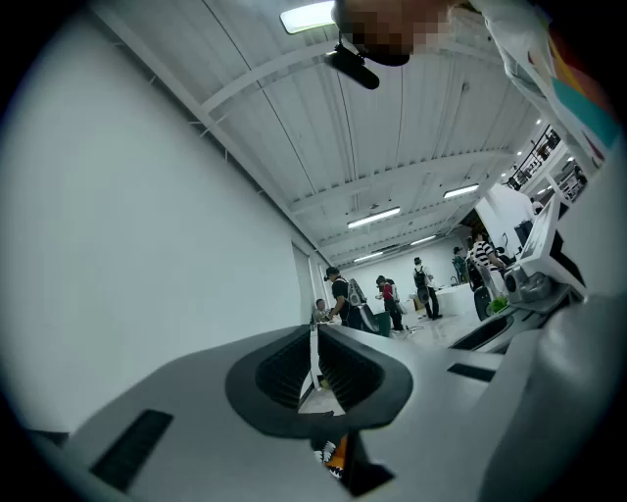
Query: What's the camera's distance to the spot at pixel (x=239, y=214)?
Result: About 1.48 m.
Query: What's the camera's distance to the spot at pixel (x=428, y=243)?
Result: About 5.12 m.
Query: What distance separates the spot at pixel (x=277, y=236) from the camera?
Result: About 2.32 m.
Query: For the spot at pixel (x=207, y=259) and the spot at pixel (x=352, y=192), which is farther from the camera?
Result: The spot at pixel (x=352, y=192).
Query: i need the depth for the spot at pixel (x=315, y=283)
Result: About 4.29 m.
